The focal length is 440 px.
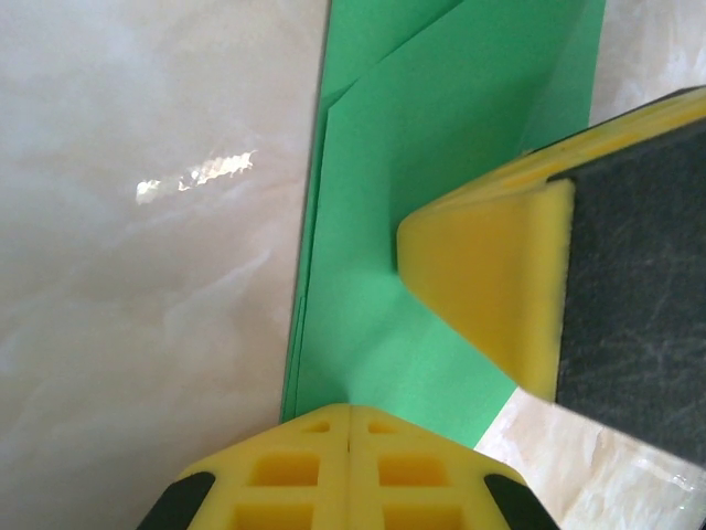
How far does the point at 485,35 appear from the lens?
9.7cm

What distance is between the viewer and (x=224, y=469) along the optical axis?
0.213 ft

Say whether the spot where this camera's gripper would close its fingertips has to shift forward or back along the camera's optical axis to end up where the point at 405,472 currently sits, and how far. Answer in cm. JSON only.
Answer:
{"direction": "back", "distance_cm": 2.1}

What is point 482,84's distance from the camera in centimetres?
9.9

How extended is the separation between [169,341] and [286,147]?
0.127ft

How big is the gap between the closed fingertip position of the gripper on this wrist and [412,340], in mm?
25

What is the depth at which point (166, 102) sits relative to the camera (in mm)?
65

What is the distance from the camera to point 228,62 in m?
0.069

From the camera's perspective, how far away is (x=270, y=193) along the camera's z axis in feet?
0.252

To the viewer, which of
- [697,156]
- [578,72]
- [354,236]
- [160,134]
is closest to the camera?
[697,156]

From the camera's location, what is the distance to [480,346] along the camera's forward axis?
69 millimetres

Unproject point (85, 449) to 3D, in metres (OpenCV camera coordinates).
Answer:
(-0.040, 0.028, 0.066)

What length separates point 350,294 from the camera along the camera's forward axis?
0.090 metres

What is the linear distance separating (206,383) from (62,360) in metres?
0.023

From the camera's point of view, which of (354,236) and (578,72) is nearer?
(354,236)

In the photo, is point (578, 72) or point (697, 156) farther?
point (578, 72)

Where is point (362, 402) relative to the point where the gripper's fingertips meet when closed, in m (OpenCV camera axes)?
(0.003, -0.004, 0.003)

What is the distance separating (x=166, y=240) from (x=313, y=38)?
4.4cm

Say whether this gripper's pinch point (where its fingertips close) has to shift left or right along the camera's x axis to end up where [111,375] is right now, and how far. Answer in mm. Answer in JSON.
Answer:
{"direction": "left", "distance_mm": 37}

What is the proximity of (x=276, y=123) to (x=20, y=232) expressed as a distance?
42 millimetres

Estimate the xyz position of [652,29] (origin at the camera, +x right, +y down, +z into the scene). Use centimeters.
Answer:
(10.4, -8.1, 14.6)

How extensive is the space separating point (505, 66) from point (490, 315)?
0.068 meters

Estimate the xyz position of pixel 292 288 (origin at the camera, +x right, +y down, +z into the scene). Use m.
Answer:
(-0.010, 0.004, 0.083)

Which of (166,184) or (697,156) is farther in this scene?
(166,184)

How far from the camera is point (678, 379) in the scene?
4.9 cm

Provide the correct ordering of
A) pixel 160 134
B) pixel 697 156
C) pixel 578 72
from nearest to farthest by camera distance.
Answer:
pixel 697 156
pixel 160 134
pixel 578 72
